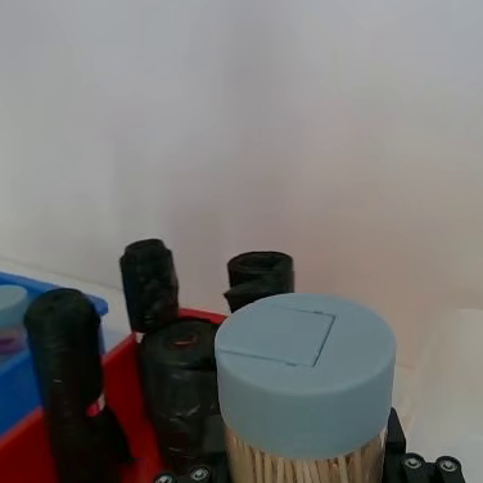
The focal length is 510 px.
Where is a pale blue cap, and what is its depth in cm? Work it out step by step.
Pixel: (306, 361)
Endpoints: (219, 375), (392, 375)
Apparent span = 392 − 219 = 173 px
True span ≈ 4.3 cm
Depth = focal length × true span / apparent span = 510 × 4.3 / 173 = 12.7 cm
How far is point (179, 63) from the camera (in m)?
0.487
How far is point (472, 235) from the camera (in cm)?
44.0
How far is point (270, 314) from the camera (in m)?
0.142
